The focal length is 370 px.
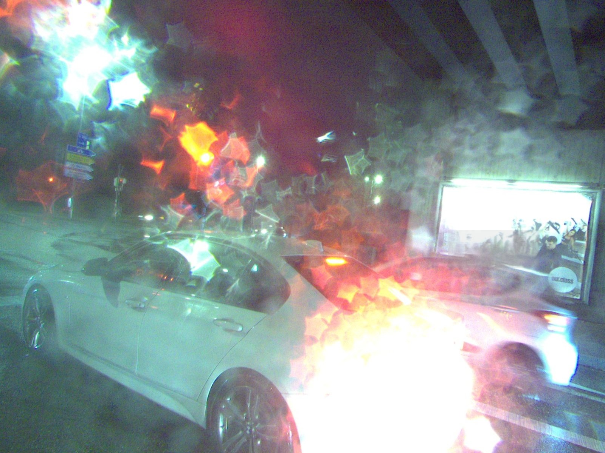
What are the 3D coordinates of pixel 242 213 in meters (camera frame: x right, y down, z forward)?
(-10.35, -2.20, 66.81)

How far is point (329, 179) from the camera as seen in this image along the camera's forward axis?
31070mm

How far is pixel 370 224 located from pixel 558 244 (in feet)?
26.7

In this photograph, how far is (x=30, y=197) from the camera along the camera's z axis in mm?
45110

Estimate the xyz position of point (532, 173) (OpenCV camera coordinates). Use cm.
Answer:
(606, -134, 945)

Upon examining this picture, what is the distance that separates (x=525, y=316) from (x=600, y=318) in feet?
20.9

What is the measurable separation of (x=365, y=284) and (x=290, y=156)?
87.7 ft

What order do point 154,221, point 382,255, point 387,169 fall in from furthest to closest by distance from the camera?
point 387,169 > point 154,221 > point 382,255

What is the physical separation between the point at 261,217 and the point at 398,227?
5613cm

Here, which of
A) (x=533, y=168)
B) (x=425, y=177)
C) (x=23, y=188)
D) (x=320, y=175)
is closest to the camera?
(x=533, y=168)

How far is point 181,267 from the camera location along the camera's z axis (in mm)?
4017

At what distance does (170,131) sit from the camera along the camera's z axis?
71.1 m

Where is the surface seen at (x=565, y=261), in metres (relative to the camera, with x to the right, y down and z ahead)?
(6.53, 0.82, 8.81)

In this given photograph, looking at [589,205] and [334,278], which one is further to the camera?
[589,205]

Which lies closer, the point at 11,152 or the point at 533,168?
the point at 533,168

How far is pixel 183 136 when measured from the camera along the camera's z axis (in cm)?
6504

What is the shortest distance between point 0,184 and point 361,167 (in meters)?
43.4

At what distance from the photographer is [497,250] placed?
968cm

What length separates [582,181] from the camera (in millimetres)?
8855

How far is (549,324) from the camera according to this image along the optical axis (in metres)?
3.99

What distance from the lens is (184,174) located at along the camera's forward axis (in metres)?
58.4

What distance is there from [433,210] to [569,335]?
705 cm

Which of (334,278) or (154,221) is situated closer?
(334,278)
